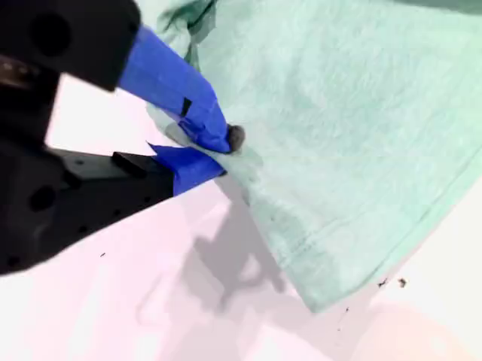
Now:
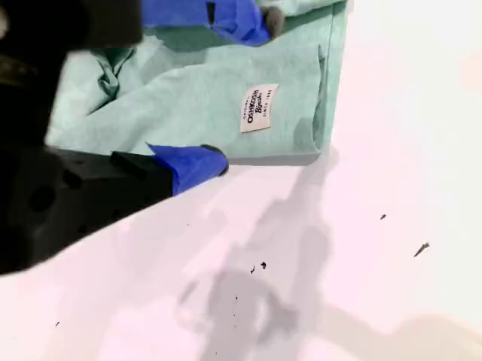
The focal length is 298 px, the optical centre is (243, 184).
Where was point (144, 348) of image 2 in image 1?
[179, 329]
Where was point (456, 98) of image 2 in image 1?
out of view
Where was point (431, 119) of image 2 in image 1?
out of view
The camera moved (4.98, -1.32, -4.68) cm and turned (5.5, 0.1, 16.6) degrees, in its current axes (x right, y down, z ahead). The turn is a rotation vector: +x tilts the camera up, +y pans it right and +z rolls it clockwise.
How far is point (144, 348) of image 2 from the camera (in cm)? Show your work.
In image 1: (179, 329)
Lens distortion: small
With the camera's turn undone = (179, 329) rotated by (-5.5, -0.1, -16.6) degrees = (226, 379)
Shift in x = 226 - 144 = 82 px
Pixels from centre = 226 - 243 = -17 px
Depth = (focal length * move right - pixels from centre * move ahead) / shift = (298 * 4.98 - (-17) * (-4.68)) / 82 = (1484.04 - 79.56) / 82 = 1404.48 / 82 = 17.1 cm
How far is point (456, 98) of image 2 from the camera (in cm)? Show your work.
In image 1: out of view, so can't triangulate
Depth by eye ≈ 10.8 cm
